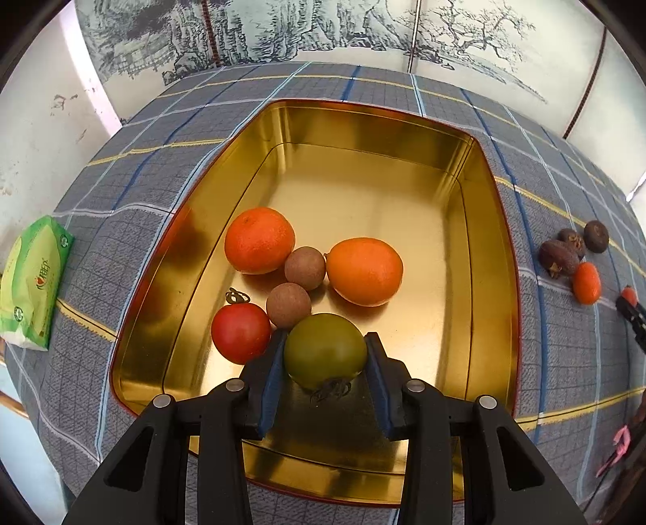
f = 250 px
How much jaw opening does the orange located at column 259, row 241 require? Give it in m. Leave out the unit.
0.039
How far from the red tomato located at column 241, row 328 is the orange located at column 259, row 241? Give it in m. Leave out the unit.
0.045
